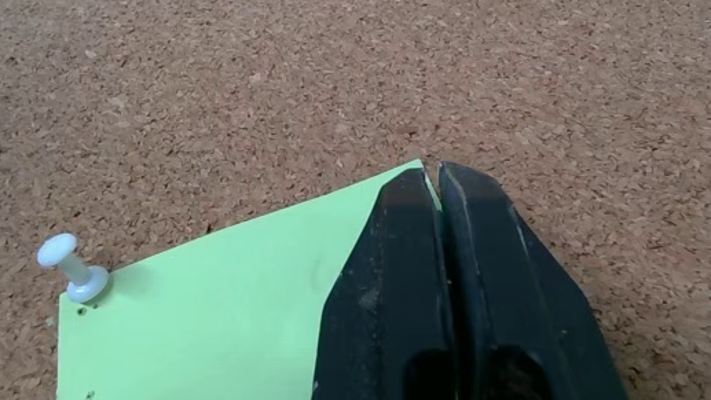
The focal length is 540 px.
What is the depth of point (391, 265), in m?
0.07
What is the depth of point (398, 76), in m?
0.13
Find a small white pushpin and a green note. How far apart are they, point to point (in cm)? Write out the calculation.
Small white pushpin: at (90, 279), depth: about 10.4 cm
Green note: at (190, 362), depth: about 9.5 cm
Offset across the image: about 2.6 cm
Depth offset = 10.4 - 9.5 = 0.9 cm
Distance = sqrt(offset across the image^2 + depth offset^2) = sqrt(2.6^2 + 0.9^2) = 2.8 cm
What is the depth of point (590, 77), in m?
0.13
